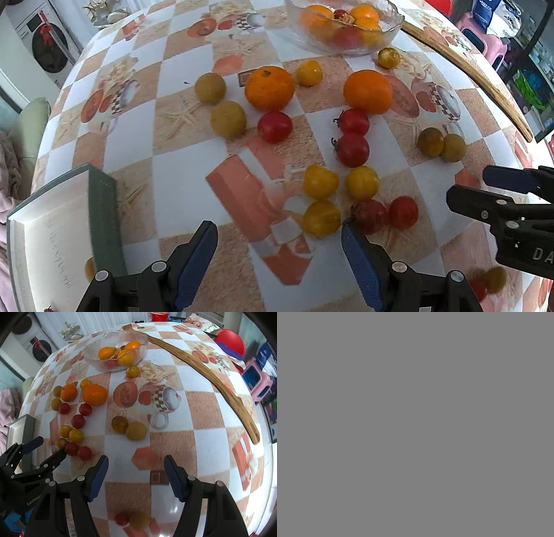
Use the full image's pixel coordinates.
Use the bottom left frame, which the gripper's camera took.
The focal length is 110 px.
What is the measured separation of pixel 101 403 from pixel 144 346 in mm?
122

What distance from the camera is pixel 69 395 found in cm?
16.2

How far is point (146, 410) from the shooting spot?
0.151 m

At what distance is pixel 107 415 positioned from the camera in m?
0.158

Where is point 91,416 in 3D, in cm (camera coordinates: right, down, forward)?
(-7.3, -2.1, 16.2)

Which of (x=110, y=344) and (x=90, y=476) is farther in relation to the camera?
(x=110, y=344)

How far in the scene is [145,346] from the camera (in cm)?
14.2

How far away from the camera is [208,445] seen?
124 mm

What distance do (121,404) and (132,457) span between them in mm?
81

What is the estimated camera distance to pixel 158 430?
0.461 ft

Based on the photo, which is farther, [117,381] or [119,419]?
[117,381]

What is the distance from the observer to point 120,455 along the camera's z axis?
0.455 ft

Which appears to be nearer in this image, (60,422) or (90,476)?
(90,476)

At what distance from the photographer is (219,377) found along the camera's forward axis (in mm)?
148

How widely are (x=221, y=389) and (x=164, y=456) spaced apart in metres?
0.156

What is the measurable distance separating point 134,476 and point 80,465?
0.085 metres

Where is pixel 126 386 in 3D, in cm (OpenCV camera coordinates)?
(-1.5, -7.3, 16.9)

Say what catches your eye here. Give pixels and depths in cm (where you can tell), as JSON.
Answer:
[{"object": "pink cloth", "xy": [8, 405]}, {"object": "long wooden stick", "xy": [204, 372], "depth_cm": 14.5}, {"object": "yellow fruit", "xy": [140, 520], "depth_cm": 9.7}, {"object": "red tomato", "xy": [121, 518], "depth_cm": 10.0}]
